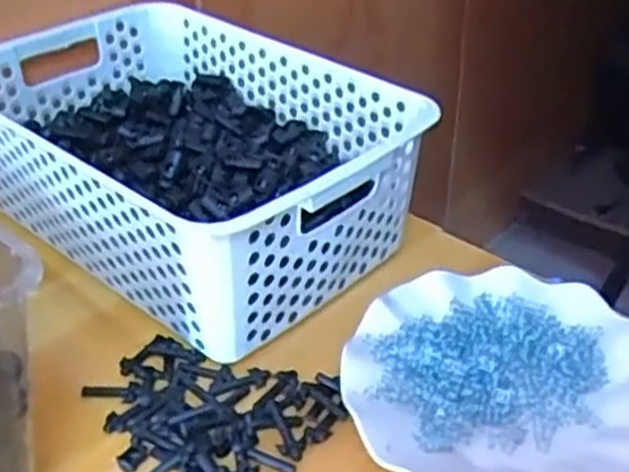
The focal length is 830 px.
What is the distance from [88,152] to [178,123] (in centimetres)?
7.2

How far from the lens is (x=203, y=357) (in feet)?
1.663

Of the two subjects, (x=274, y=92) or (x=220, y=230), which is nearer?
(x=220, y=230)

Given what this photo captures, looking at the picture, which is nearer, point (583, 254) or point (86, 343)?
point (86, 343)

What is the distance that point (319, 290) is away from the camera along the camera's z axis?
524 mm

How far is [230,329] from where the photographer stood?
48.5cm

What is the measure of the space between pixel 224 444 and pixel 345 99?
0.261 meters

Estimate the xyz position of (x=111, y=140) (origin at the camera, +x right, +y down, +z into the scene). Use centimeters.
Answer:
(-15.1, -7.1, 62.8)

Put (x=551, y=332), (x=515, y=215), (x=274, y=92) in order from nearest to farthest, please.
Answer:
(x=551, y=332) < (x=274, y=92) < (x=515, y=215)

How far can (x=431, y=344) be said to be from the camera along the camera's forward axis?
1.589 ft

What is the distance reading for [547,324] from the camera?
0.503 m

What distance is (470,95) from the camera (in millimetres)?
1586

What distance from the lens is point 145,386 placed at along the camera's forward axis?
0.489 m

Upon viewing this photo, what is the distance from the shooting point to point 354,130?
0.596 m

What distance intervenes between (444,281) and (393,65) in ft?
2.937

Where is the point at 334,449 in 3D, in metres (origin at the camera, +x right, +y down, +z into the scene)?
(0.011, 0.114, 0.446)

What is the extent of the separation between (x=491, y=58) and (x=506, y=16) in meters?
0.120

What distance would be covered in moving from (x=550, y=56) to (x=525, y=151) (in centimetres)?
24.8

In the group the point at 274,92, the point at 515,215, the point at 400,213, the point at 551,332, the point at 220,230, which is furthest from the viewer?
the point at 515,215

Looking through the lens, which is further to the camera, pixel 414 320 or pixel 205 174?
pixel 205 174

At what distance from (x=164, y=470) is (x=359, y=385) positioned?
0.113m

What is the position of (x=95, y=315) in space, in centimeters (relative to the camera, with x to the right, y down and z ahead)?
(-14.2, 5.1, 55.1)

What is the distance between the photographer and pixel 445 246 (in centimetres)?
62.5
